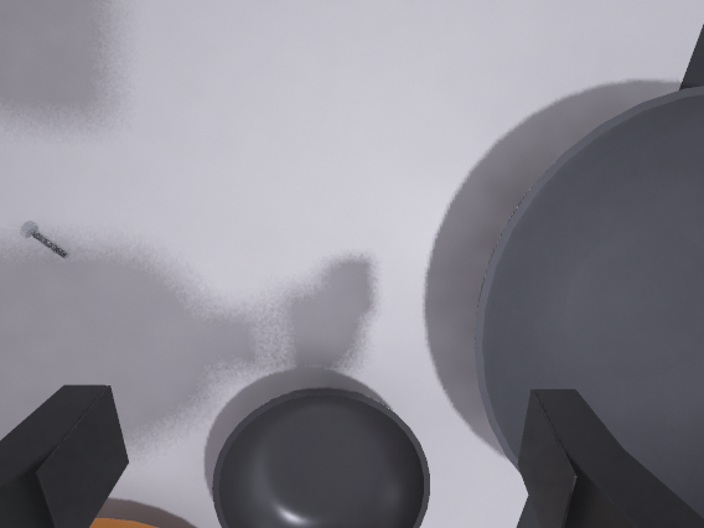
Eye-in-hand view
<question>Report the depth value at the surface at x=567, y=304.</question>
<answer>It's 231 mm away.</answer>
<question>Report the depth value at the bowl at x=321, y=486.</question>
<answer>It's 245 mm away.</answer>
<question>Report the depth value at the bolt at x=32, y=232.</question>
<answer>It's 225 mm away.</answer>
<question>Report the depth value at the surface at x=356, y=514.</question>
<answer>It's 246 mm away.</answer>
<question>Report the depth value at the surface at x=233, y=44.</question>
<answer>It's 217 mm away.</answer>
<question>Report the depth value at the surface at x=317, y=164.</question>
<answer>It's 225 mm away.</answer>
